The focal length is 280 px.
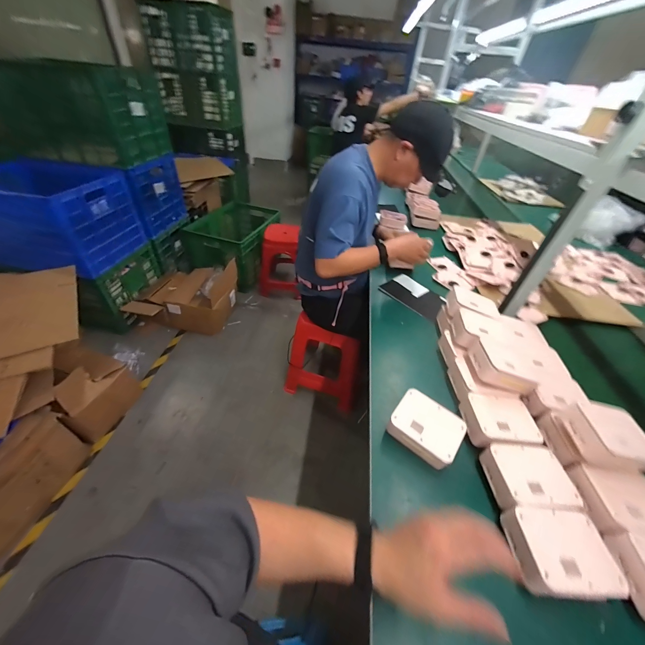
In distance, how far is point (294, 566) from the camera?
0.34 metres

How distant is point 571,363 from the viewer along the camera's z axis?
833 mm

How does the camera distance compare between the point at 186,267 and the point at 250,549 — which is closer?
the point at 250,549

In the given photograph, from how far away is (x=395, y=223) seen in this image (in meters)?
1.34

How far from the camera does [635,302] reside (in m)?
0.99

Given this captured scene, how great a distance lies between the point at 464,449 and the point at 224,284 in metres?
1.51

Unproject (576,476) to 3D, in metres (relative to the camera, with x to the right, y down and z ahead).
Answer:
(0.444, 0.270, 0.485)

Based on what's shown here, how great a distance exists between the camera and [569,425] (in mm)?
505

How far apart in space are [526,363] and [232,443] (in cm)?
112.9

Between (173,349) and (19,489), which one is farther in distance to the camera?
(173,349)

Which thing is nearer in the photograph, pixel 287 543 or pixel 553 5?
pixel 287 543

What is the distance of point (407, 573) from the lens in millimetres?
310

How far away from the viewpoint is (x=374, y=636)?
0.37 meters

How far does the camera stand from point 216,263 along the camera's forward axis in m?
2.07

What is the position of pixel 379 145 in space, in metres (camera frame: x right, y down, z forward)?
(0.172, -0.533, 0.834)

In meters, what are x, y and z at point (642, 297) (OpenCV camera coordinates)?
(1.182, -0.093, 1.024)

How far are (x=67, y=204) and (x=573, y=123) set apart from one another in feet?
6.28

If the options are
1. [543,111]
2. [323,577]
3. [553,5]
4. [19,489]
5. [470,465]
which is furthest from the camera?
[553,5]

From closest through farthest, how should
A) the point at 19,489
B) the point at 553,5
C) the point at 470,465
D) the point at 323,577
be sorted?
the point at 323,577
the point at 470,465
the point at 19,489
the point at 553,5

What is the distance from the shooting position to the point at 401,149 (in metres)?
0.80

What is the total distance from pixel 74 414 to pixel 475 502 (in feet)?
4.45

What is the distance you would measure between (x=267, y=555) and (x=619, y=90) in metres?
1.32

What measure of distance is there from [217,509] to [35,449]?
3.399 ft
